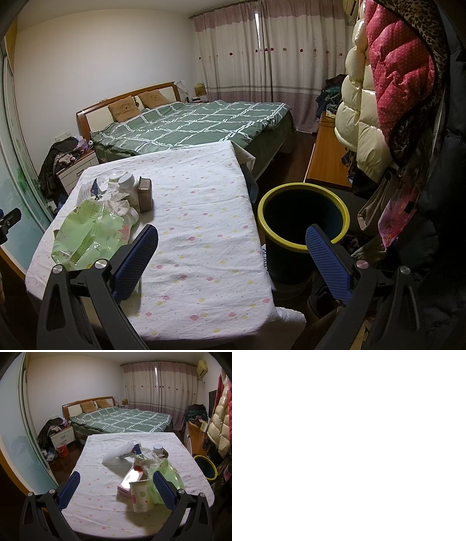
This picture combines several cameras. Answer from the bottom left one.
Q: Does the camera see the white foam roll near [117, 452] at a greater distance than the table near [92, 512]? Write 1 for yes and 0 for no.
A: 1
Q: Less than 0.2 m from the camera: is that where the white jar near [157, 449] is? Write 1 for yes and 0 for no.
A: 0
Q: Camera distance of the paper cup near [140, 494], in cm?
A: Roughly 18.9 cm from the viewpoint.
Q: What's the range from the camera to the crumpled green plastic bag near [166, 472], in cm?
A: Close to 20.7 cm.
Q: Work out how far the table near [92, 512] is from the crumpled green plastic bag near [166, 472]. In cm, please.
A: Somewhere around 24.2 cm.
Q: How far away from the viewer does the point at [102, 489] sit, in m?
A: The depth is 0.286 m.
